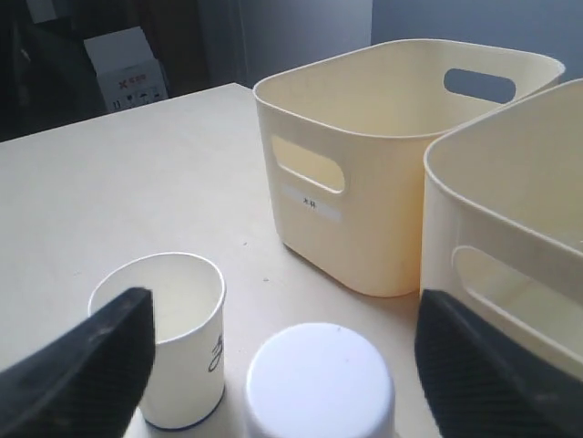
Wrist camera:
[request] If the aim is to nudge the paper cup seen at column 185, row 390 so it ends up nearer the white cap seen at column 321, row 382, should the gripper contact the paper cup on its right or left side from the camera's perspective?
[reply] left
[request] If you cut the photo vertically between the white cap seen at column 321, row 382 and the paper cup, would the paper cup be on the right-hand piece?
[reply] no
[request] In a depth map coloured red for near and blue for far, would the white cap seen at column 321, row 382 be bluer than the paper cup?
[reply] no
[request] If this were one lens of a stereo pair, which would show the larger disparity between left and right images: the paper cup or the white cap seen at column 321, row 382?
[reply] the white cap
